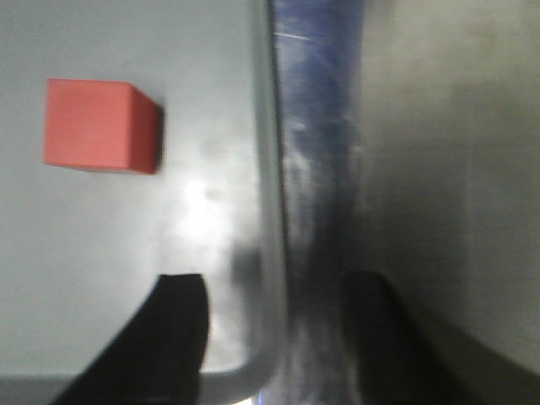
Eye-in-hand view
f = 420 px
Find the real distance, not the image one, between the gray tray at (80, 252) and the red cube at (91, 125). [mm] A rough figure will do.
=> 69 mm
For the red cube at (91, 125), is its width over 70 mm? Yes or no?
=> No
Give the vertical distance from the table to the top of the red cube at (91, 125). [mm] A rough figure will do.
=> 41 mm
